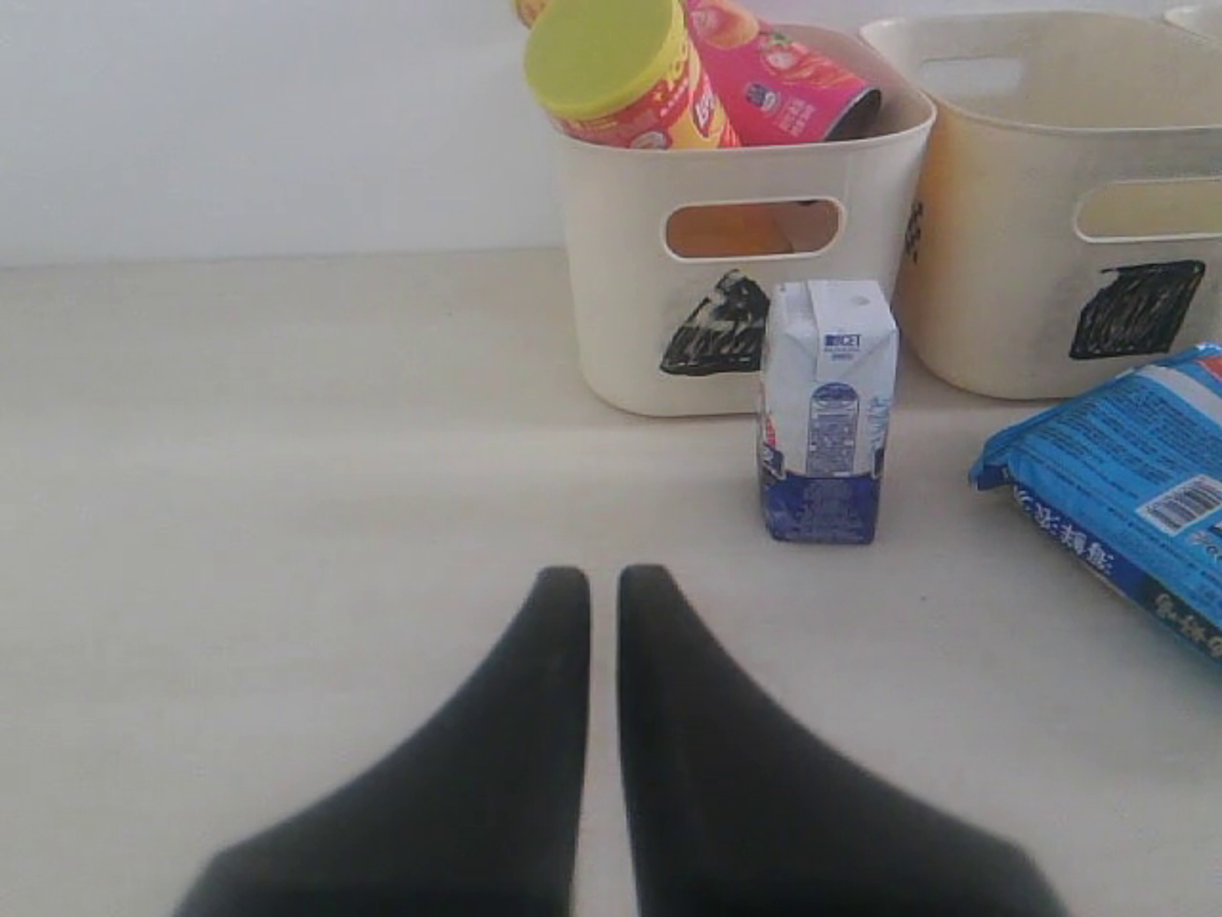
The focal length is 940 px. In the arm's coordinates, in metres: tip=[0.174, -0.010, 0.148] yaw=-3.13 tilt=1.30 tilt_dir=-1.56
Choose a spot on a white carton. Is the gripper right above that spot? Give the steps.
White carton: at (833, 335)
Spot straight below the gripper: below the picture
Offset right in the picture ≈ 0.081 m
Offset up in the picture ≈ 0.218 m
Picture right, in the arm's axes = (cos(yaw), sin(yaw)) = (cos(-3.13), sin(-3.13)) = (-1.000, -0.012)
Picture up, in the arm's axes = (-sin(yaw), cos(yaw)) = (0.012, -1.000)
Move = offset right · picture right + offset up · picture up = 0.081 · (-1.000, -0.012) + 0.218 · (0.012, -1.000) = (-0.078, -0.219) m
Target = tip + move = (0.174, -0.010) + (-0.078, -0.219) = (0.096, -0.229) m
Length of the move = √((-0.078)² + (-0.219)²) = 0.232 m
Lined up (within 0.02 m)? 0.232 ≥ 0.02, so no
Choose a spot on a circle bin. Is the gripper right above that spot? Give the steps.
Circle bin: at (673, 319)
Spot straight below the gripper: below the picture
Offset right in the picture ≈ 0.028 m
Offset up in the picture ≈ 0.310 m
Picture right, in the arm's axes = (cos(yaw), sin(yaw)) = (cos(-3.13), sin(-3.13)) = (-1.000, -0.012)
Picture up, in the arm's axes = (-sin(yaw), cos(yaw)) = (0.012, -1.000)
Move = offset right · picture right + offset up · picture up = 0.028 · (-1.000, -0.012) + 0.310 · (0.012, -1.000) = (-0.024, -0.310) m
Target = tip + move = (0.174, -0.010) + (-0.024, -0.310) = (0.150, -0.320) m
Length of the move = √((-0.024)² + (-0.310)²) = 0.311 m
Lined up (within 0.02 m)? 0.311 ≥ 0.02, so no
